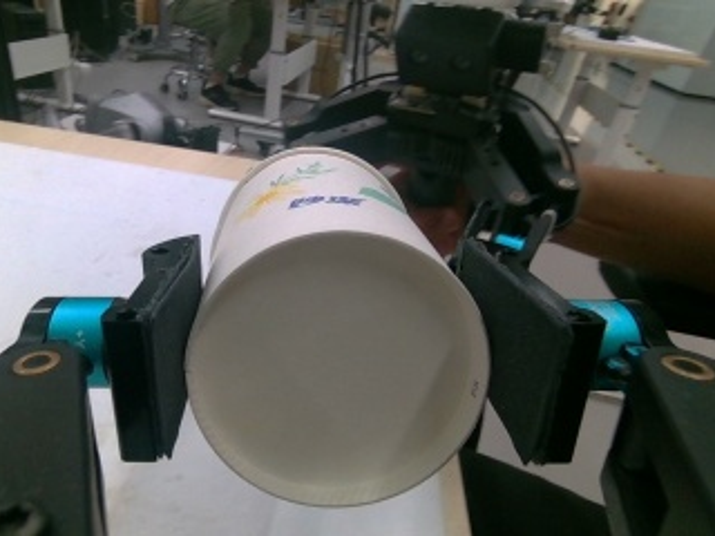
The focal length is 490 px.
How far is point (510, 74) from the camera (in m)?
0.212
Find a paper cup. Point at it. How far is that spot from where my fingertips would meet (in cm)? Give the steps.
Where the fingertips would meet: pixel (327, 299), depth ≈ 11.4 cm
Paper cup: pixel (340, 358), depth ≈ 8.6 cm
Forward = object depth - fingertip depth = 8.6 - 11.4 = -2.8 cm
Right of the fingertips ≈ 0.0 cm
Down from the fingertips ≈ 0.9 cm
Distance = sqrt(forward^2 + right^2 + down^2) = sqrt((-2.8)^2 + 0.0^2 + 0.9^2) = 2.9 cm
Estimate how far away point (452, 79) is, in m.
0.204
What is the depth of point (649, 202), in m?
0.291
